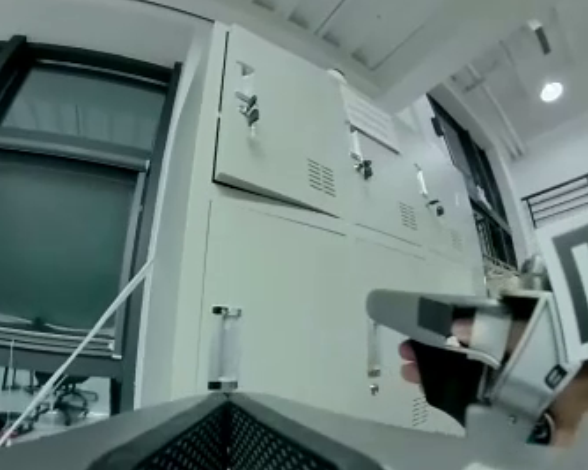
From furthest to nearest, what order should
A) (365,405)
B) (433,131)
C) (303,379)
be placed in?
(433,131)
(365,405)
(303,379)

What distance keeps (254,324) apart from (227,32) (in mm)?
615

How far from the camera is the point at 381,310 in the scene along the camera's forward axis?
7.56 inches

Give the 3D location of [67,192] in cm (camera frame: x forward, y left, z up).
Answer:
(87.2, 93.8, 21.3)

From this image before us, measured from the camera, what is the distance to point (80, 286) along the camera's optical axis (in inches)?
32.76

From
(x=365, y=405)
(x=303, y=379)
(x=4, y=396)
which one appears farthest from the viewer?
(x=4, y=396)

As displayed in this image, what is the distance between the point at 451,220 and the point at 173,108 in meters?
1.22

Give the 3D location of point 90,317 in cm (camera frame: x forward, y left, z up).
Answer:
(82.7, 80.6, -32.2)

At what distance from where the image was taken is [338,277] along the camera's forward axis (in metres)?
0.46

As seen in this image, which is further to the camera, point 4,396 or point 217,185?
point 4,396

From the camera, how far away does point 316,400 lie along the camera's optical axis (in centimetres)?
36.3

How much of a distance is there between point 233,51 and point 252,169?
0.29 metres

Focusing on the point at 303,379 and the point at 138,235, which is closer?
the point at 303,379

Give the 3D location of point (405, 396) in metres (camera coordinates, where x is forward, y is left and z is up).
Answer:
(0.492, -0.247, -0.325)

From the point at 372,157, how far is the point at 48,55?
171.7 centimetres

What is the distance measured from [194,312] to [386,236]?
443mm

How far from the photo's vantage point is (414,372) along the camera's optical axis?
202 millimetres

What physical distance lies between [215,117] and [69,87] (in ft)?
4.51

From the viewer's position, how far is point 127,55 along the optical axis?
3.794ft

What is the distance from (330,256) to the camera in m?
0.47

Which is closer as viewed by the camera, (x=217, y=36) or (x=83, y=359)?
(x=217, y=36)

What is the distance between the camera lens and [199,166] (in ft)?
1.22

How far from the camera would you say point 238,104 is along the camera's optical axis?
43.4cm
